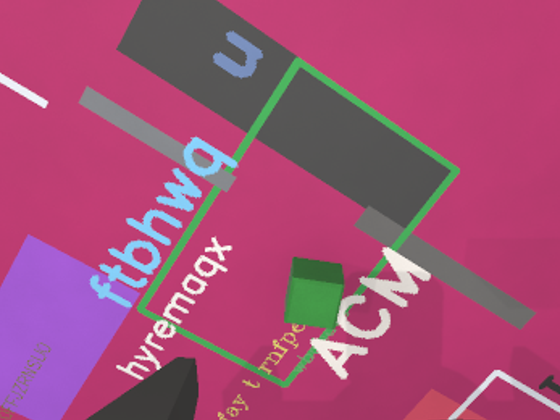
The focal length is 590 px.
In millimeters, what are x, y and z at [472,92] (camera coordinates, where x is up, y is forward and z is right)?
(50, 249, 81)

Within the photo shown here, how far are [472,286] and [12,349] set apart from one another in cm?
23.2

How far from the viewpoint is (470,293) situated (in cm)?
28.4

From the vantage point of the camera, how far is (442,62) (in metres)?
0.245

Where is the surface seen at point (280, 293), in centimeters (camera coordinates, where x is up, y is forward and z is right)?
(-4.0, 28.7, 0.0)

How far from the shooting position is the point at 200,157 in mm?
263

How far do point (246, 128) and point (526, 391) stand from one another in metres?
0.203

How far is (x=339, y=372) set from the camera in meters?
0.303

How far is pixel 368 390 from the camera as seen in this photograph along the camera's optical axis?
30.7 centimetres

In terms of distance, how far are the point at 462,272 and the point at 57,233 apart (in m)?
0.191

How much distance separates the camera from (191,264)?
0.927ft

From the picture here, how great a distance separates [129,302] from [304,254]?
0.291ft

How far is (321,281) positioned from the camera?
0.259 m

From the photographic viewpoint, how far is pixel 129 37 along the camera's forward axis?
0.246m

